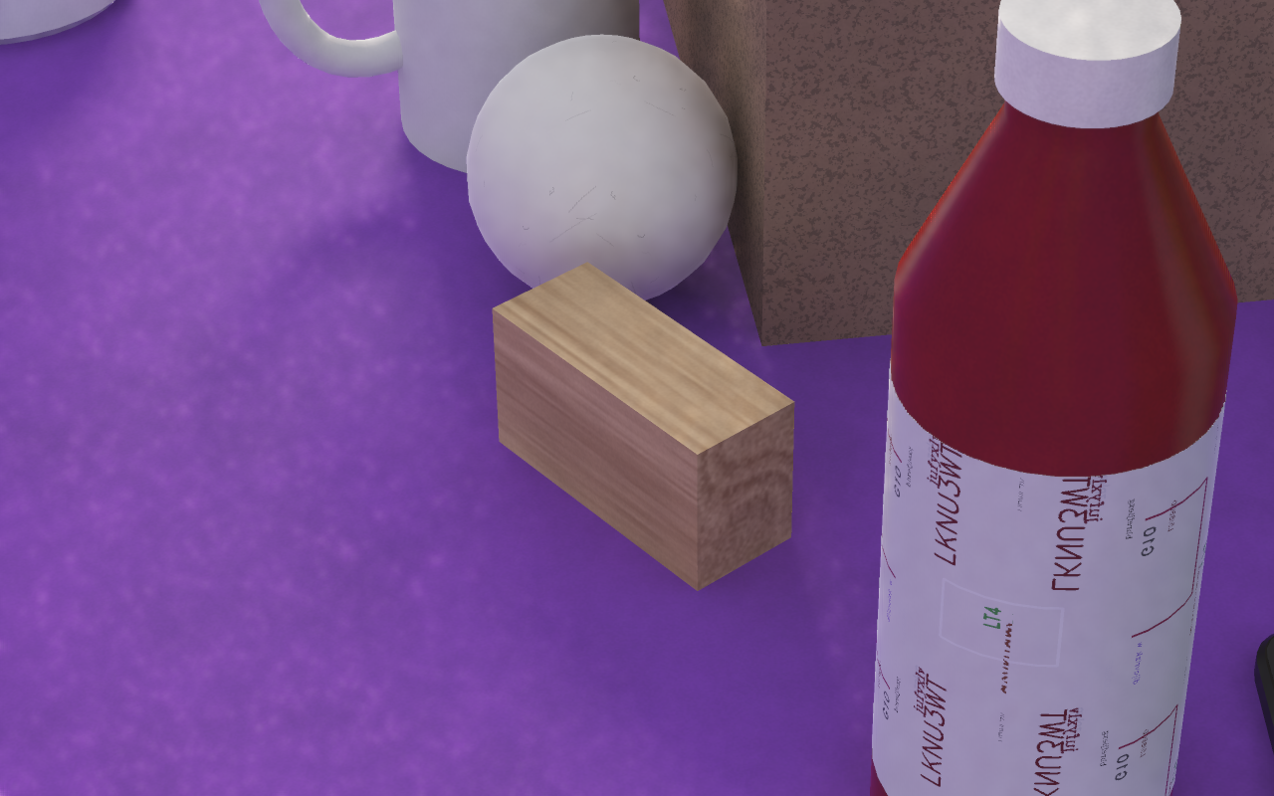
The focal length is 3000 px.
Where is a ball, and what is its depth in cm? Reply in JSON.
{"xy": [602, 165], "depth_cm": 70.4}
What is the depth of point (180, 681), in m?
0.643
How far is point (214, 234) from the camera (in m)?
0.778
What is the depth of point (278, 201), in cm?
78.9
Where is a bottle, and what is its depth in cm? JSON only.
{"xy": [1052, 431], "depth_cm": 51.3}
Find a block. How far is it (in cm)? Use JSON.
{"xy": [645, 424], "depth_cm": 65.2}
